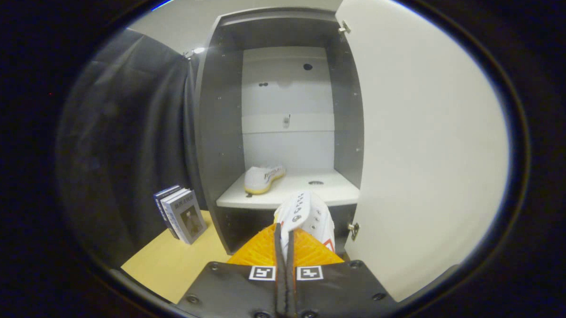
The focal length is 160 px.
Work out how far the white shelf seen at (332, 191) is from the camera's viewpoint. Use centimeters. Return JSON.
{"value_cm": 36.1}

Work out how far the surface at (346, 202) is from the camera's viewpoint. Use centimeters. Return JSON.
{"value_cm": 31.1}

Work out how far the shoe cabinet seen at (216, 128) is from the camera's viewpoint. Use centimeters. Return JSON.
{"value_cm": 35.1}

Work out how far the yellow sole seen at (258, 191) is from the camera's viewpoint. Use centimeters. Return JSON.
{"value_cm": 36.1}

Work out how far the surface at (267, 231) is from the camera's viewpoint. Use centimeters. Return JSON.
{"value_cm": 12.5}

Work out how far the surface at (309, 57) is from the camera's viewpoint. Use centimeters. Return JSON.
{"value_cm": 50.3}

